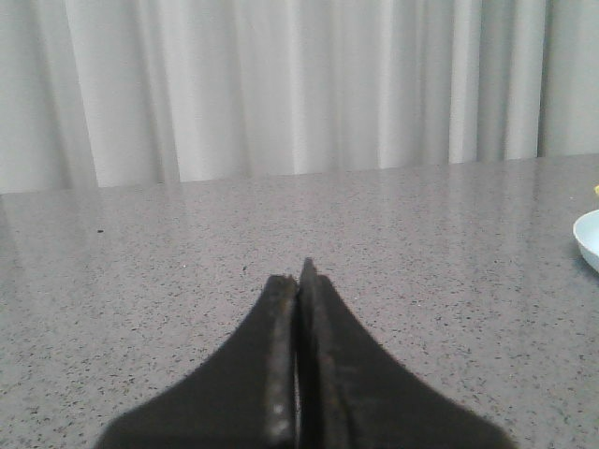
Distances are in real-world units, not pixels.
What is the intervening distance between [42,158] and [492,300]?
683 millimetres

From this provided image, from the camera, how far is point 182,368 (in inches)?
10.86

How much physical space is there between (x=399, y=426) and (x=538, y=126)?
0.755 m

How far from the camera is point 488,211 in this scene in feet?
1.616

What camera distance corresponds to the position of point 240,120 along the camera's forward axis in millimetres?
707

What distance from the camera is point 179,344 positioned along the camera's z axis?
299mm

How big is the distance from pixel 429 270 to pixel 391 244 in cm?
6.2

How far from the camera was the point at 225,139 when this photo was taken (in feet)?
2.320

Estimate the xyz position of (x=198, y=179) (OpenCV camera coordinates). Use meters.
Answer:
(-0.158, -0.038, 0.717)

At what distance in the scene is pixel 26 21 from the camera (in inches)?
25.89

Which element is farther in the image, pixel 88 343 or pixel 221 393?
pixel 88 343

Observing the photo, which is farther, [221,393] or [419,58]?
[419,58]

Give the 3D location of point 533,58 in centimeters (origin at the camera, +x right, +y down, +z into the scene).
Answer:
(33.5, -20.9, 66.4)

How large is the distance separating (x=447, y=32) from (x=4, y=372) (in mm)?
648

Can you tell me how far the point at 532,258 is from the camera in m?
0.378

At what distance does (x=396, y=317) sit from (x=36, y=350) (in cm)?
24.0

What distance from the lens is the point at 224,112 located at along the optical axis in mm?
695

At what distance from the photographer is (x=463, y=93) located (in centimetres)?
67.6

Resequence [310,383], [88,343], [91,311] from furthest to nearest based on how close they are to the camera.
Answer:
[91,311], [88,343], [310,383]

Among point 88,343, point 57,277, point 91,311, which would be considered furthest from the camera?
point 57,277

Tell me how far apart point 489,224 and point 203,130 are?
1.409 ft

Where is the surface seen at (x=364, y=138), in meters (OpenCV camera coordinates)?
(0.099, -0.100, 0.710)

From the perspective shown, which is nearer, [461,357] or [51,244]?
[461,357]
